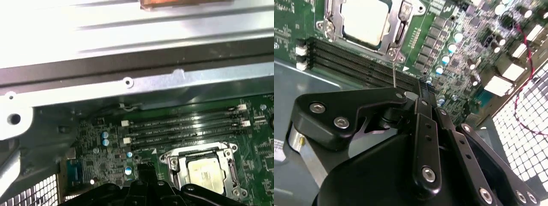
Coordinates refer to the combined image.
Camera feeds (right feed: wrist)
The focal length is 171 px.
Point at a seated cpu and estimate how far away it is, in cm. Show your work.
Position in the image: (364, 22)
Edges: (341, 12), (383, 25)
Size in the image = √((383 − 341)² + (25 − 12)²) = 44 px
Actual size ≈ 4.3 cm
Depth = focal length × actual size / size in the image = 171 × 4.3 / 44 = 16.7 cm
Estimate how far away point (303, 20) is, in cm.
18.1
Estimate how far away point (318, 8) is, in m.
0.171
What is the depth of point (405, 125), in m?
0.106
